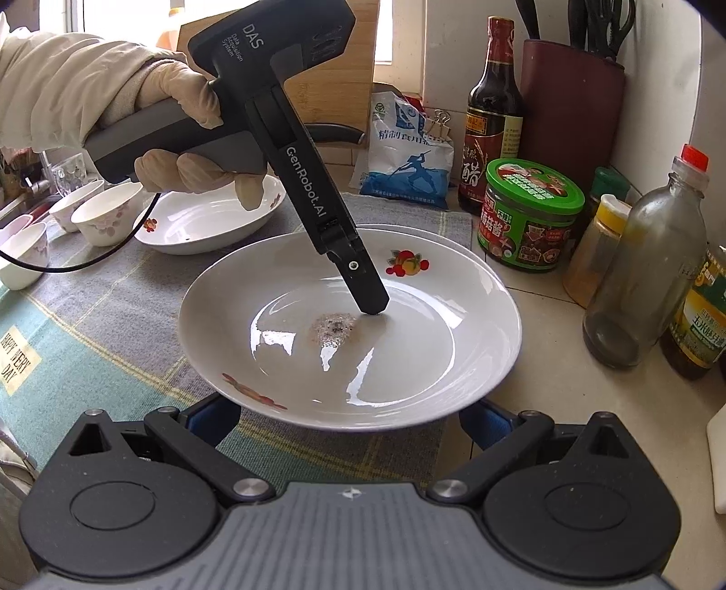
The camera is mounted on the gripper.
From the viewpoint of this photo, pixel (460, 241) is 33 cm away.
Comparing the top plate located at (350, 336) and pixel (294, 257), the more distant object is pixel (294, 257).
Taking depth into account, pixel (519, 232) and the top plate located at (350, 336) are 20 cm apart.
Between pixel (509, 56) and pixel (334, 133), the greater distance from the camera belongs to pixel (334, 133).
